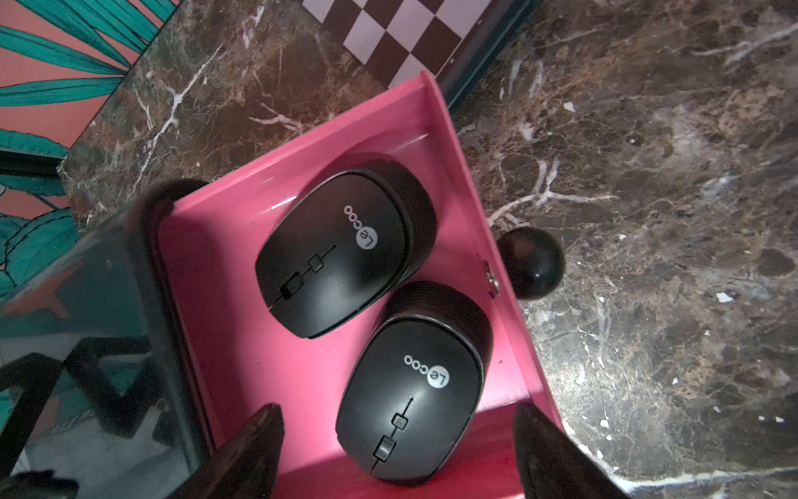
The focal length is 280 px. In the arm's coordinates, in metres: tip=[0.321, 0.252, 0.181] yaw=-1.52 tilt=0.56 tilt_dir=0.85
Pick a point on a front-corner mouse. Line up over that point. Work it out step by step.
Front-corner mouse: pixel (414, 388)
Spot straight below the gripper: (424, 375)
Gap right in the image ≈ -0.005 m
Gap up in the image ≈ -0.006 m
Image right, in the arm's axes = (cos(yaw), sin(yaw)) = (cos(-1.52), sin(-1.52)) = (0.051, -0.999)
Image up, in the arm's axes = (-sin(yaw), cos(yaw)) = (0.999, 0.051)
Move = gap right × image right + gap up × image up = -0.005 × (0.051, -0.999) + (-0.006) × (0.999, 0.051) = (-0.006, 0.005) m
Target = tip + move = (0.321, 0.252) + (-0.006, 0.005) = (0.315, 0.257) m
Length of the move = √((-0.006)² + 0.005²) = 0.008 m
Lined up before moving (within 0.02 m)? 0.008 < 0.02, so yes
